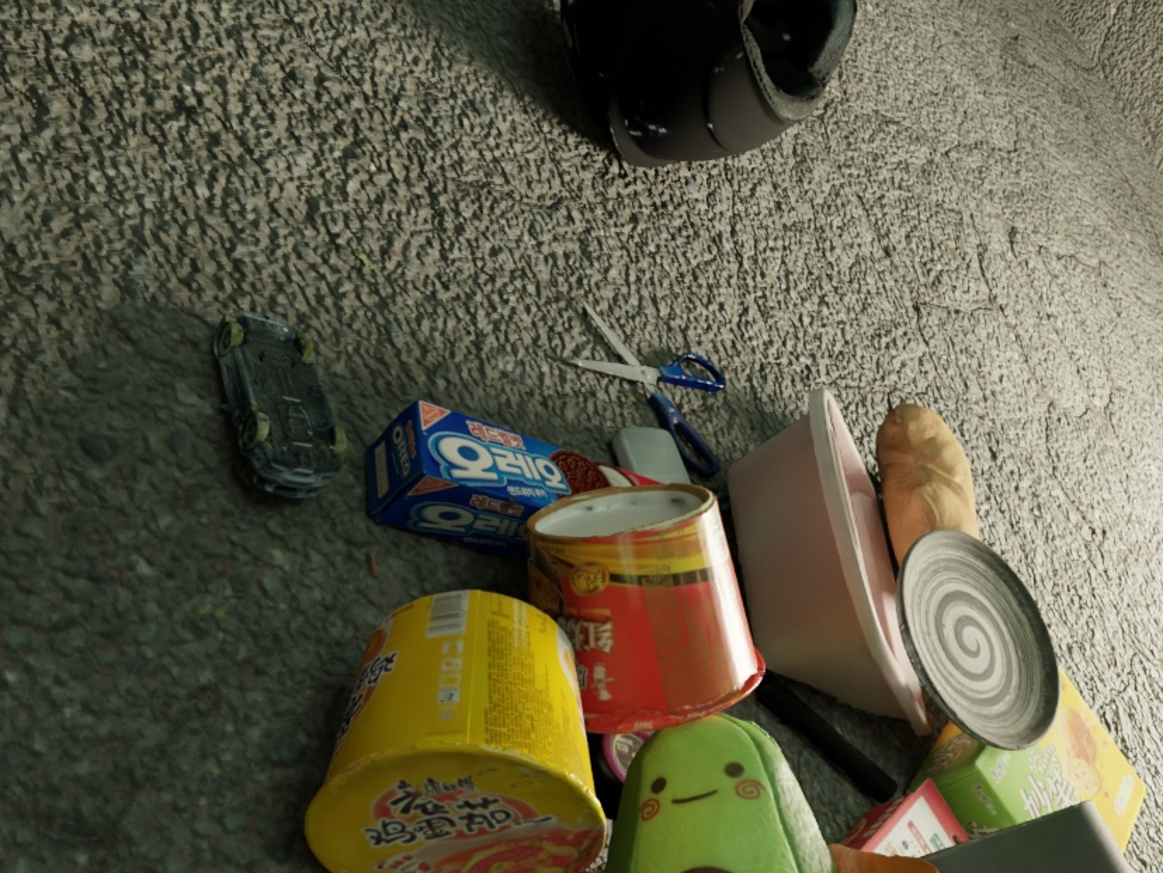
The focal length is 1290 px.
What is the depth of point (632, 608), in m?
0.679
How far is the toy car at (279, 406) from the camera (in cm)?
71.2
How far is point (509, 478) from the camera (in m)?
0.771
